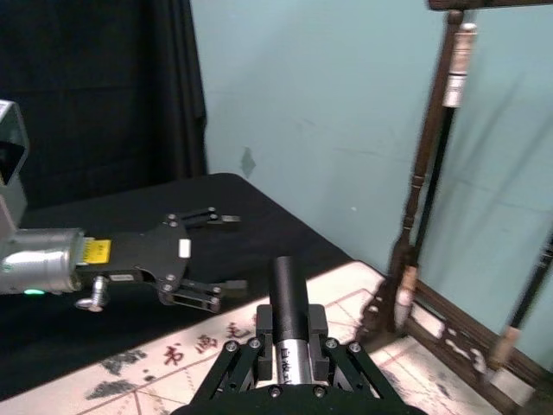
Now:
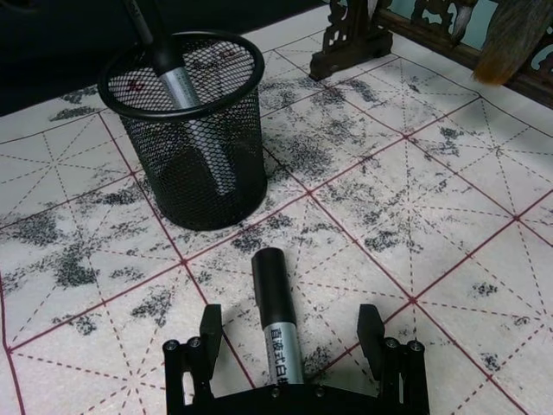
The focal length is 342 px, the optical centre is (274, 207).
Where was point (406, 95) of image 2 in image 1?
[437, 401]
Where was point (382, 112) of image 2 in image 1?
out of view
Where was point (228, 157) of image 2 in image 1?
out of view
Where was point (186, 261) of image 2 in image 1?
out of view
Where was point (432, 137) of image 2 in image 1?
out of view
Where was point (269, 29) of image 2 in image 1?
hidden
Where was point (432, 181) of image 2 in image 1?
out of view
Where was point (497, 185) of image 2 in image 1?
out of view
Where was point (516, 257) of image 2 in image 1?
out of view
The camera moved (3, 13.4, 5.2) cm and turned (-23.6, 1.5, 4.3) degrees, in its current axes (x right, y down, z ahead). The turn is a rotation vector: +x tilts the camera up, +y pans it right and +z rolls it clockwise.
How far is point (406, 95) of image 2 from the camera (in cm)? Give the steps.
Match in image 1: (437, 401)
Lens distortion: small
Without the rotation = (437, 401) rotated by (23.6, -1.5, -4.3) degrees = (415, 231)
Disparity in y = 231 - 95 = 136 px
Pixels from centre = 231 - 207 = 24 px
Depth = (focal length * move down - pixels from centre * move ahead) / disparity = (342 * 13.4 - 24 * 5.2) / 136 = (4582.8 - 124.8) / 136 = 4458 / 136 = 32.8 cm
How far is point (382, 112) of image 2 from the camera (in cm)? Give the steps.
Match in image 1: out of view, so can't triangulate
Estimated depth ≈ 30.5 cm
